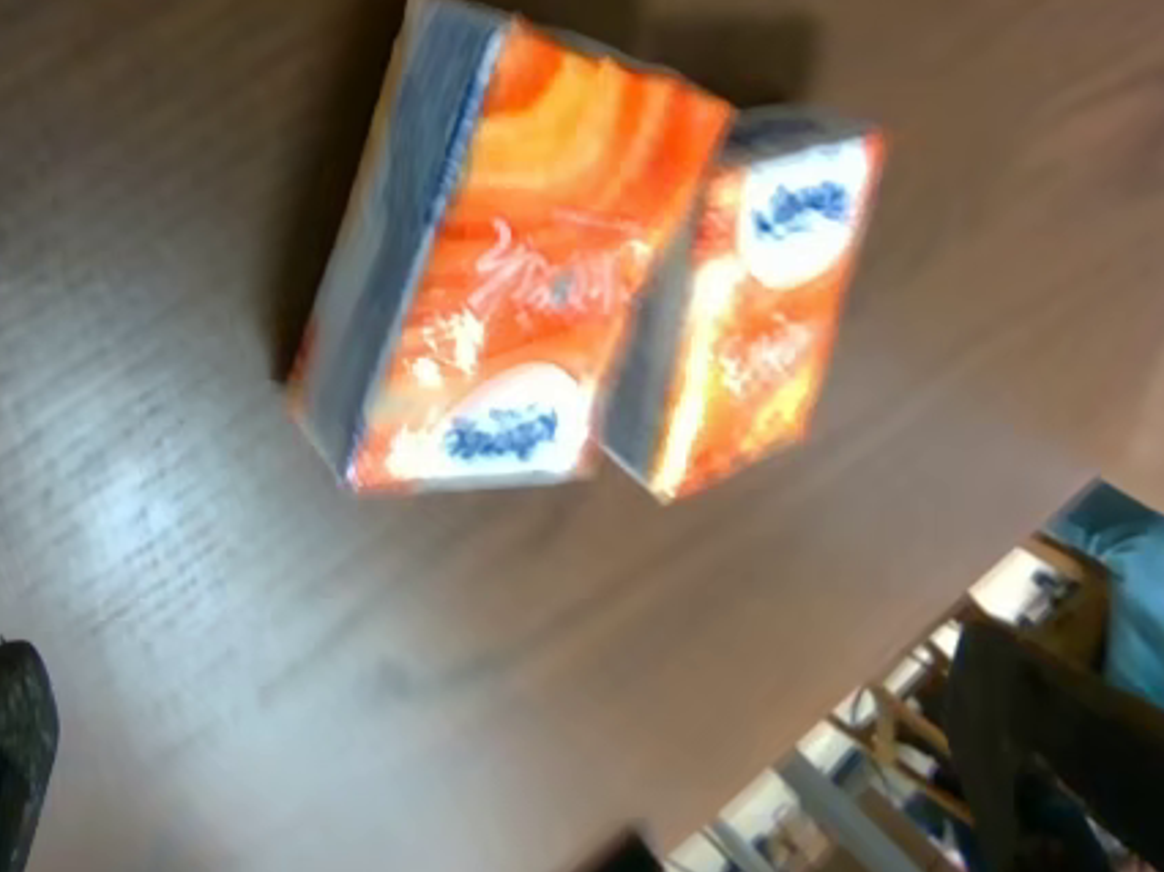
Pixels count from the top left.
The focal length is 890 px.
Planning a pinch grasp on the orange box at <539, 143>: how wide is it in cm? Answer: 5
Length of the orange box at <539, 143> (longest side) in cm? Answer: 7
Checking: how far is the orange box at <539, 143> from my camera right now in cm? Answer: 13
